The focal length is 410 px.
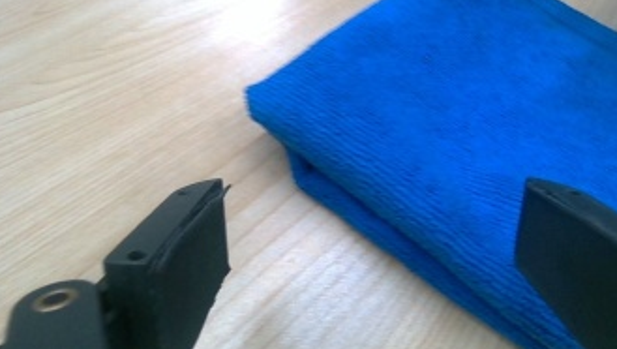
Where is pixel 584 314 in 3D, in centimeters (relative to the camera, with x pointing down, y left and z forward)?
(2.5, -5.0, 7.0)

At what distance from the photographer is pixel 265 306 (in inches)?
5.30

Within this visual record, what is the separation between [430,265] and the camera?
13.3 centimetres

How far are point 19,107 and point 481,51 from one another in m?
0.205

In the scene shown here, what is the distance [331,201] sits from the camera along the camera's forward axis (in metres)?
0.148

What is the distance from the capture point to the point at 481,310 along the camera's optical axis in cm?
12.6

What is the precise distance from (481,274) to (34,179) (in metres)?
0.170

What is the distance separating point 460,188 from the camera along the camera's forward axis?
0.133 meters

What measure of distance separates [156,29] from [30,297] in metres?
0.181

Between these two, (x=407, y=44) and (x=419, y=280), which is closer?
(x=419, y=280)

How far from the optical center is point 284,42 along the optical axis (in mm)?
206

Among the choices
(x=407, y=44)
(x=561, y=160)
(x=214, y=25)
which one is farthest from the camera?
(x=214, y=25)

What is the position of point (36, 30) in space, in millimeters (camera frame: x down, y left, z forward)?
(-75, 141, 219)

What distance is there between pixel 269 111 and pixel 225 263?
66 mm

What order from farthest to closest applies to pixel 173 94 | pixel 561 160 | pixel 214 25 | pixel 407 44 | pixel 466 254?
pixel 214 25
pixel 173 94
pixel 407 44
pixel 561 160
pixel 466 254

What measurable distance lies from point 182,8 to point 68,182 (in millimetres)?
114

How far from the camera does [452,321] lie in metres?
0.129

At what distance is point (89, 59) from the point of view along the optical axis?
20.5 centimetres

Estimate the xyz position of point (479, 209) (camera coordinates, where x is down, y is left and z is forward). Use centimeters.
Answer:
(1.1, -5.5, 12.8)

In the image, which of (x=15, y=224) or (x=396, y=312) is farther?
(x=15, y=224)

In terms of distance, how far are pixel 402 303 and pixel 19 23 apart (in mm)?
238

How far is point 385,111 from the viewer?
0.479 ft

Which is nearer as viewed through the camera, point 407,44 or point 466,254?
point 466,254
